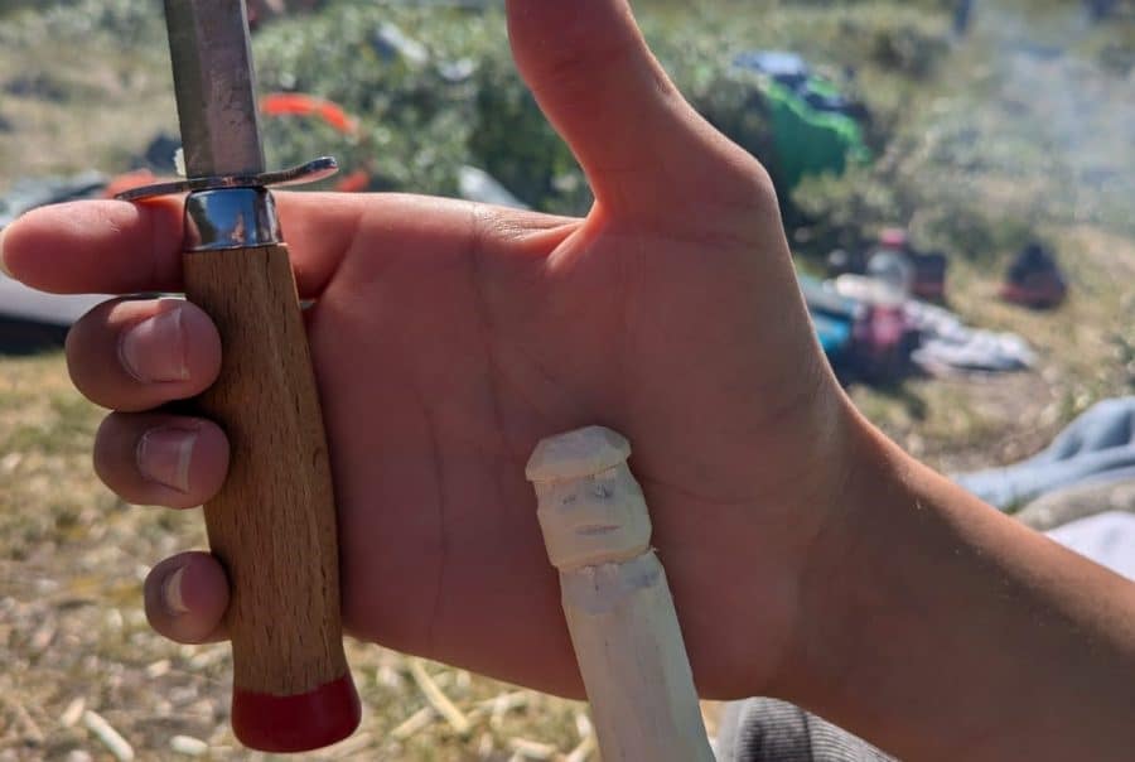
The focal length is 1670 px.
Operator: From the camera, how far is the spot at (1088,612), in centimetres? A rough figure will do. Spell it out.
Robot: thirty-seven centimetres
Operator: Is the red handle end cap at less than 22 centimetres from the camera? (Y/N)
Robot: N
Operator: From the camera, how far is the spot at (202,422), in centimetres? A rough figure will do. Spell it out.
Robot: thirty-three centimetres
